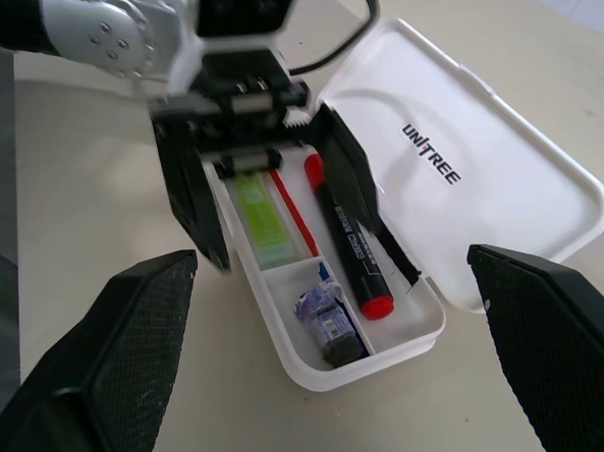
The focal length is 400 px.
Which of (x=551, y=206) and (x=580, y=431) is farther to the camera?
(x=551, y=206)

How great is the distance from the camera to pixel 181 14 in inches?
6.36

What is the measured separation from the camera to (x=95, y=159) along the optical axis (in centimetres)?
24.1

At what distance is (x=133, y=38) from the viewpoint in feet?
0.708

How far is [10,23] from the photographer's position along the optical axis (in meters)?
0.219

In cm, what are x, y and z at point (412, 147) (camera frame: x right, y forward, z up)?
(5.7, 20.9, 4.1)

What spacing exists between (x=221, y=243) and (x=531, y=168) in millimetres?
132

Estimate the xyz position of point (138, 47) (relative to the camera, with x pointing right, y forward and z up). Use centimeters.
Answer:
(-9.0, 22.0, 9.8)

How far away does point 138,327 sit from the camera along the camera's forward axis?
2.67 inches

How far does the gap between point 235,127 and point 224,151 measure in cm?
1.3

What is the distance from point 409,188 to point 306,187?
0.060 meters

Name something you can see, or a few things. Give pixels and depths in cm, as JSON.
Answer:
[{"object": "white rounded hard-plastic pencil case", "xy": [333, 290], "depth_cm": 18.3}, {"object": "chunky lime-green highlighter", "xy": [262, 221], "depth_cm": 20.0}]

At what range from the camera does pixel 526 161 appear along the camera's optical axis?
0.171 metres

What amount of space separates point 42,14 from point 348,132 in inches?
6.95

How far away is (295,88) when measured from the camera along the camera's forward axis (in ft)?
0.589

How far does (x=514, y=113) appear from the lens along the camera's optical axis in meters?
0.178

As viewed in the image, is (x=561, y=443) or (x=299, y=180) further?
(x=299, y=180)

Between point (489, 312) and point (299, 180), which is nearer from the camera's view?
point (489, 312)
